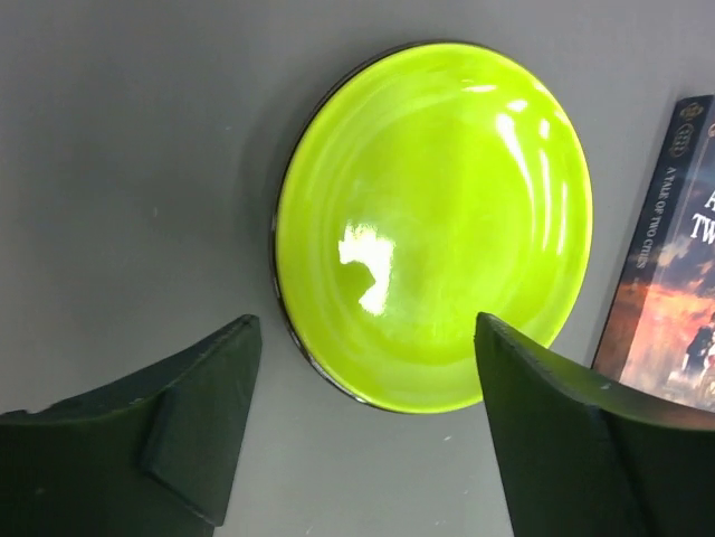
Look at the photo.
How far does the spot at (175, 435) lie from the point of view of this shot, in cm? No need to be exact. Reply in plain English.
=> The camera is 9 cm from the spot at (175, 435).
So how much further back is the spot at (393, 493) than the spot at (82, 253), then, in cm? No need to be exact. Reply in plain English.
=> Around 7 cm deeper.
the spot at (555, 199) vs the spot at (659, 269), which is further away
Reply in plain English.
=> The more distant is the spot at (659, 269).
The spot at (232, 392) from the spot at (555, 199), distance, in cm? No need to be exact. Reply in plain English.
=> About 17 cm apart.
